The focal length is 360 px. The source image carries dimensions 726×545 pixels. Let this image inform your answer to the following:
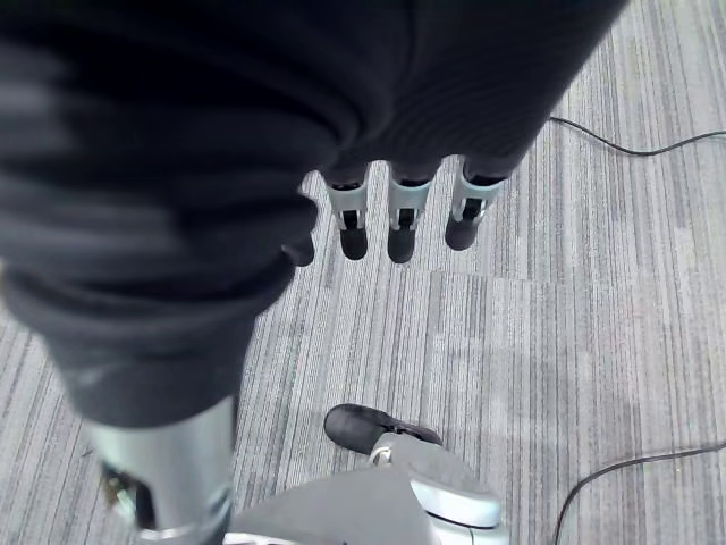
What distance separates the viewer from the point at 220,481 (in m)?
0.090

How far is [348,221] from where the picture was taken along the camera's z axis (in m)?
0.213

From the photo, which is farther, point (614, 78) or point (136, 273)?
point (614, 78)

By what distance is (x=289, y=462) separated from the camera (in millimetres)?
588

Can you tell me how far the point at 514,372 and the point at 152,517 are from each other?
63.2 centimetres

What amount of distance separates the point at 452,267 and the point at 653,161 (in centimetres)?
46.0

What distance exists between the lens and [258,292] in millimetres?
69

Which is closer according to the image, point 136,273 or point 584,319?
point 136,273

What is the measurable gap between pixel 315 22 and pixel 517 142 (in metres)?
0.075

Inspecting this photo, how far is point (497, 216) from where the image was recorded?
69.2 centimetres

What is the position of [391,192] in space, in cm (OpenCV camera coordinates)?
(2.3, -4.9, 17.6)

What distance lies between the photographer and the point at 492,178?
0.431ft

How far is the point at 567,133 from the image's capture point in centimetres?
73.5

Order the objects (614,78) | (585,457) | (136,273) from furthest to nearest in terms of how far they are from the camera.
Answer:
1. (614,78)
2. (585,457)
3. (136,273)

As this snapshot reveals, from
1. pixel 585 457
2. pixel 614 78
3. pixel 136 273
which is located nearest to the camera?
pixel 136 273

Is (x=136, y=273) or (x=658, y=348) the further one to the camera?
(x=658, y=348)

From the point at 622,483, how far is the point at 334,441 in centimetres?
45.7

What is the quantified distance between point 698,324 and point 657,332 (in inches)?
2.88

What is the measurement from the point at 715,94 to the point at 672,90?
0.289 feet

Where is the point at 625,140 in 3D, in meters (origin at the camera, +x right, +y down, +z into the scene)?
(0.562, -0.304, 0.716)

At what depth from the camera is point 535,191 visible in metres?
0.702

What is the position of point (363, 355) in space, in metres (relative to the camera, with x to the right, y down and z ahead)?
(0.032, 0.113, 0.629)

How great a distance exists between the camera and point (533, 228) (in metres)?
0.680
